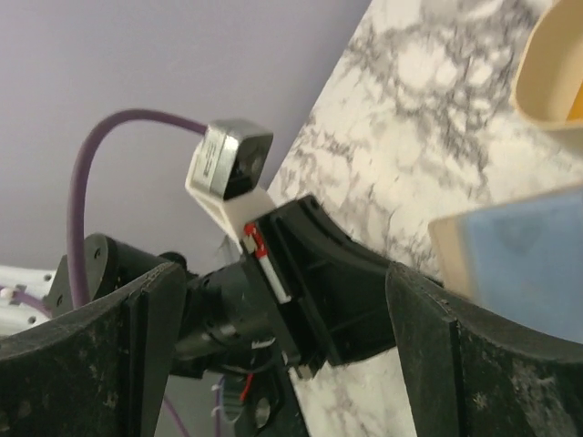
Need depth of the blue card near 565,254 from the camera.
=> Looks like 18.9 centimeters.
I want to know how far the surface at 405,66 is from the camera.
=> It's roughly 44.0 centimeters from the lens.
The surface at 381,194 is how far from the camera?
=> Looks like 40.6 centimeters.
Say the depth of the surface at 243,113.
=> The depth is 65.7 centimeters.
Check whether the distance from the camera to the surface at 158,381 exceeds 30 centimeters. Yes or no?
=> No
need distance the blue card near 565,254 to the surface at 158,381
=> Roughly 19.0 centimeters in a straight line.
